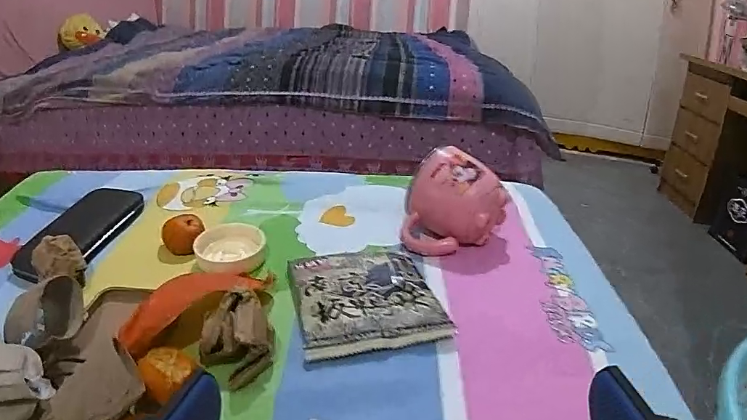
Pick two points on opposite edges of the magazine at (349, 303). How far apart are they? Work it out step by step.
Real size ~ 9.5 cm
Endpoints: (297, 313), (431, 289)
Size in the image = sqrt((431 - 297)**2 + (313 - 289)**2) = 136 px
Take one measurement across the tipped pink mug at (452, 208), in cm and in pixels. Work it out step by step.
Real size ~ 9.7 cm
Endpoints: (427, 256), (479, 160)
Size in the image = sqrt((479 - 427)**2 + (256 - 160)**2) = 109 px
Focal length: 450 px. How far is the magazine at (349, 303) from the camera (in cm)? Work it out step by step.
Depth = focal length * real size / size in the image = 450 * 9.5 / 136 = 31.4 cm
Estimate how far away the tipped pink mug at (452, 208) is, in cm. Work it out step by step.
Depth = focal length * real size / size in the image = 450 * 9.7 / 109 = 40.0 cm
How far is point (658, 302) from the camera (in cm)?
120.7
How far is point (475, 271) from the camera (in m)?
0.37
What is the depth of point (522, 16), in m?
2.19
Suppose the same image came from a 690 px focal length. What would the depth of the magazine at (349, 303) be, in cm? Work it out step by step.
Depth = focal length * real size / size in the image = 690 * 9.5 / 136 = 48.2 cm
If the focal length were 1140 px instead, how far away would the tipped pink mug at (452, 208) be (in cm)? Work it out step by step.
Depth = focal length * real size / size in the image = 1140 * 9.7 / 109 = 101.4 cm
